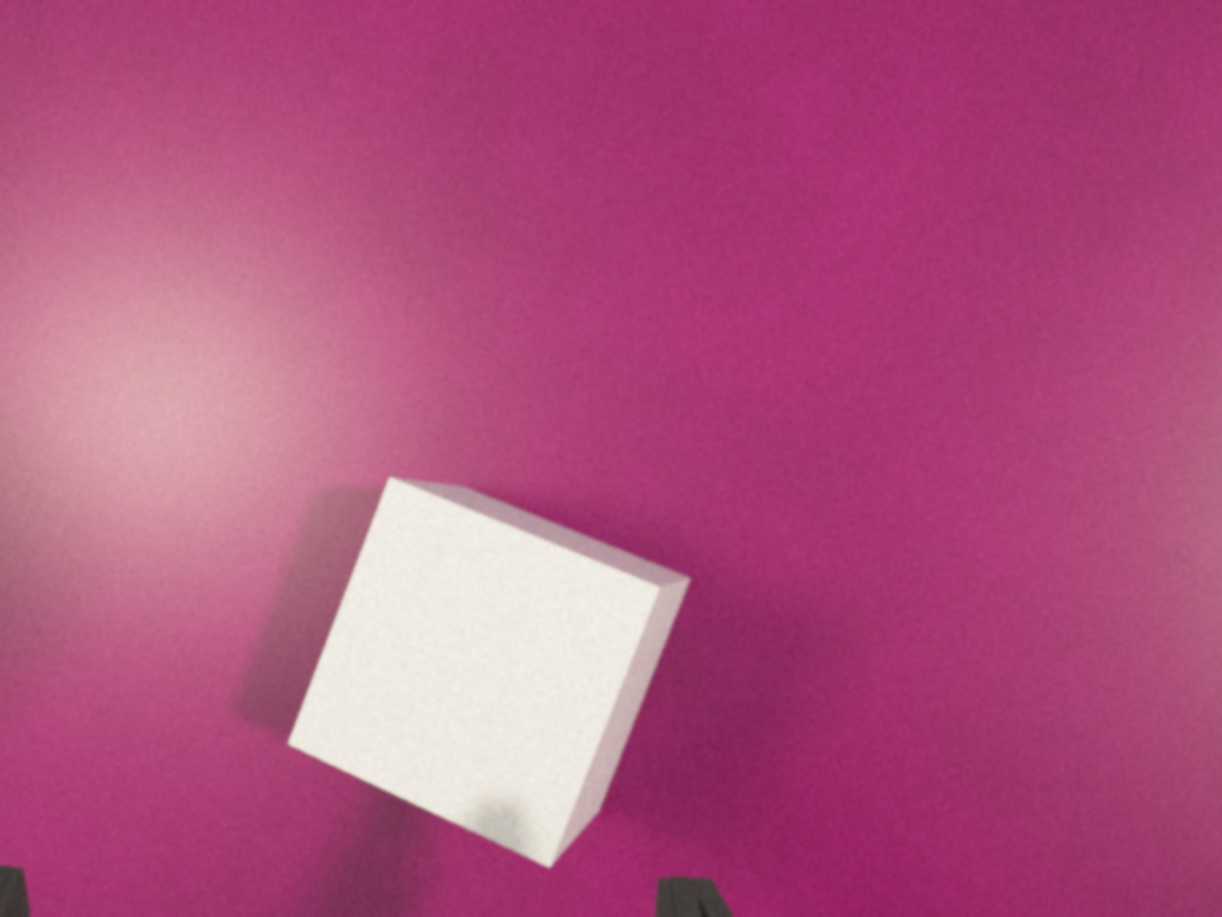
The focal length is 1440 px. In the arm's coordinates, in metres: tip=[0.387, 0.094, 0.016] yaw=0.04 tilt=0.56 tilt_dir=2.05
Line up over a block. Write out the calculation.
Block: at (487, 665)
Spot straight below the gripper: (473, 798)
Gap right in the picture ≈ 0.002 m
Gap up in the picture ≈ 0.016 m
Picture right, in the arm's axes = (cos(yaw), sin(yaw)) = (cos(0.04), sin(0.04)) = (0.999, 0.040)
Picture up, in the arm's axes = (-sin(yaw), cos(yaw)) = (-0.040, 0.999)
Move = gap right · picture right + gap up · picture up = 0.002 · (0.999, 0.040) + 0.016 · (-0.040, 0.999) = (0.001, 0.016) m
Target = tip + move = (0.387, 0.094) + (0.001, 0.016) = (0.388, 0.110) m
Distance to move = √(0.001² + 0.016²) = 0.016 m
Lined up already (within 0.02 m)? 0.016 < 0.02, so yes
